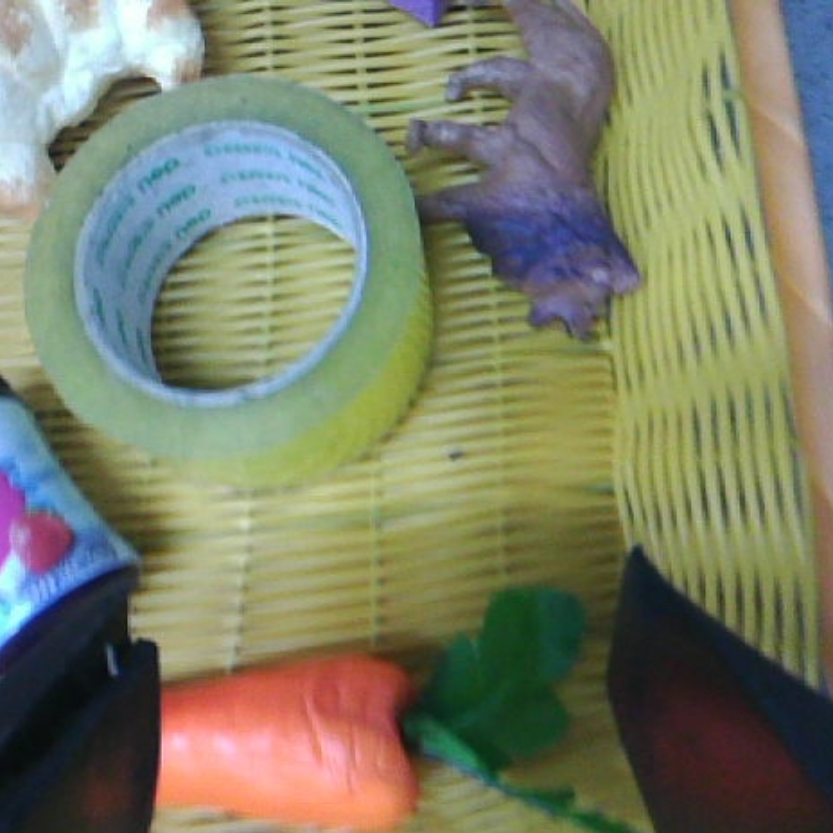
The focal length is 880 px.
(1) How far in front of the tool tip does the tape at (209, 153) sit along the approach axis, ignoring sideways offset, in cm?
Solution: 17.5 centimeters along the approach axis.
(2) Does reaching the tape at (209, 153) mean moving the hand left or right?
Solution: The tape at (209, 153)? left.
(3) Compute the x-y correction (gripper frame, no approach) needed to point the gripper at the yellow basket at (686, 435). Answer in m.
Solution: The gripper should go 0.086 meters right and 0.022 meters down.
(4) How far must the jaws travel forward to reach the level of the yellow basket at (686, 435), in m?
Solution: It's 0.129 meters.
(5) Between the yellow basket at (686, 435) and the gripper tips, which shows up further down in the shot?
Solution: The gripper tips are further down in the shot.
